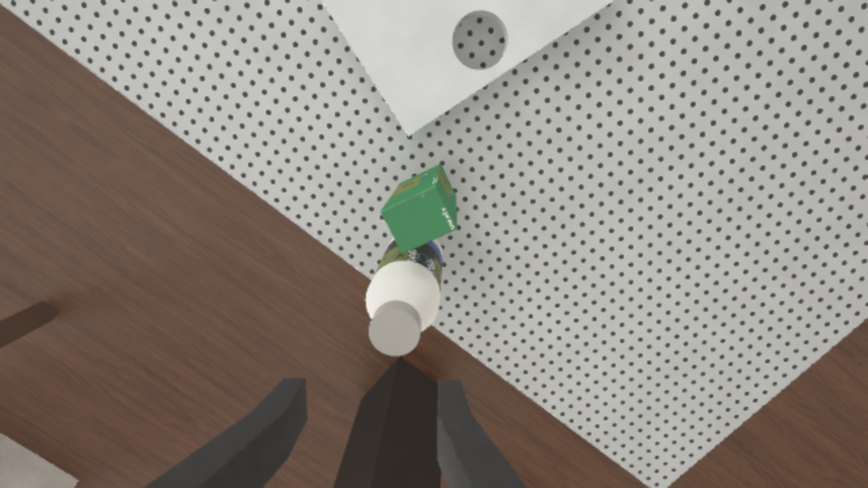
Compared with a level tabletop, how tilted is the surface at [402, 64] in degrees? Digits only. 0
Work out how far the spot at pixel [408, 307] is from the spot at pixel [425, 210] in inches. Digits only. 2
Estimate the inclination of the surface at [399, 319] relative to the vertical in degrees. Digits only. 89
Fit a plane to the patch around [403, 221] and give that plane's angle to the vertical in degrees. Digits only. 90
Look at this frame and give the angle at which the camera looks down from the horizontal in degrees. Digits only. 74
